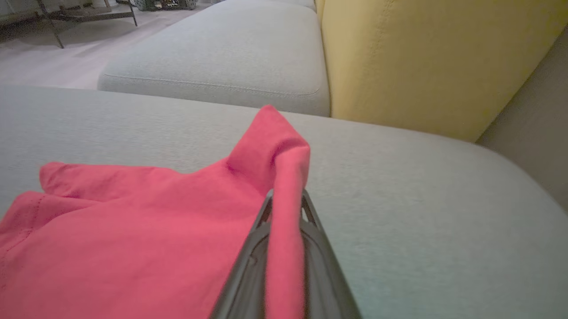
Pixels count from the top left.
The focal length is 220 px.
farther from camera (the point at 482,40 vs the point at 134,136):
The point at 482,40
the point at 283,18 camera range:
849 millimeters
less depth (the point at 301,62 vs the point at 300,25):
The point at 301,62
